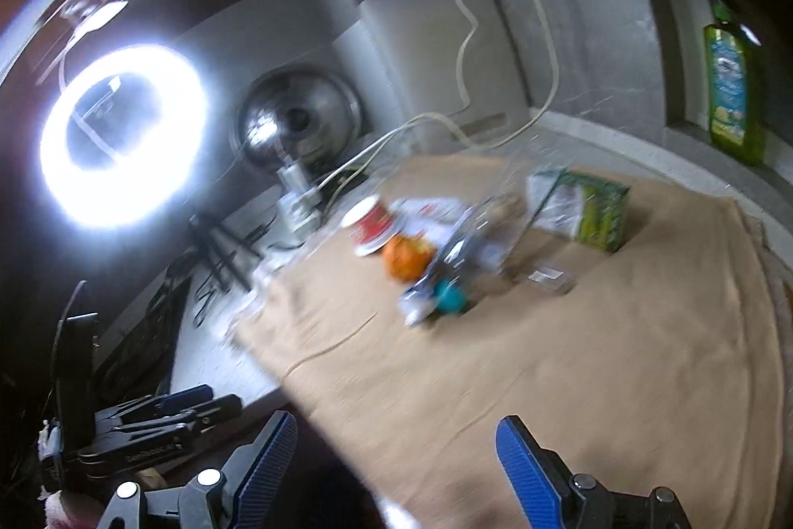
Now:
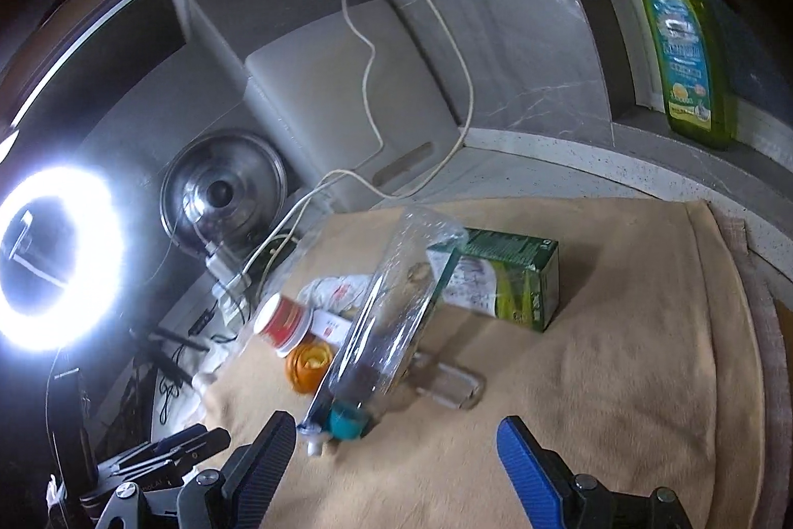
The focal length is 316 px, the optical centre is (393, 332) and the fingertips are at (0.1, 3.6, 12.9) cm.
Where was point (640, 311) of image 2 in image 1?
[686, 254]
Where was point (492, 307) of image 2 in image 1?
[574, 229]
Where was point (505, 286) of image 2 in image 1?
[591, 209]
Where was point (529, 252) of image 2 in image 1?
[611, 187]
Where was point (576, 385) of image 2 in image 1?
[643, 288]
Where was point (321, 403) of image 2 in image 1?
[434, 272]
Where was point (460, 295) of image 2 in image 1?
[549, 218]
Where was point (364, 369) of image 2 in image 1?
[471, 256]
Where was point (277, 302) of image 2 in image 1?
[373, 203]
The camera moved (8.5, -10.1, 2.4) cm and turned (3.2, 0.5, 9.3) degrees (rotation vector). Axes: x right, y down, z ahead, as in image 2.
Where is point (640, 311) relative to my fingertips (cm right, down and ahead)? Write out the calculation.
Same point in image 1: (686, 254)
Lens distortion: too large to triangulate
Depth by eye ≈ 19.7 cm
Right of the camera ≈ 20.0 cm
Down from the camera ≈ -1.7 cm
Offset = (right, down, depth) - fingertips = (20.0, -1.7, 19.7) - (0.1, 3.6, 12.9) = (19.9, -5.3, 6.8) cm
Would the fingertips close on that exact spot? no
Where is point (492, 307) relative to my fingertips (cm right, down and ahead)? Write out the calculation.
Same point in image 1: (574, 229)
Lens distortion: too large to triangulate
Depth by eye ≈ 26.3 cm
Right of the camera ≈ 8.6 cm
Down from the camera ≈ -2.2 cm
Offset = (right, down, depth) - fingertips = (8.6, -2.2, 26.3) - (0.1, 3.6, 12.9) = (8.5, -5.8, 13.4) cm
Would the fingertips close on that exact spot? no
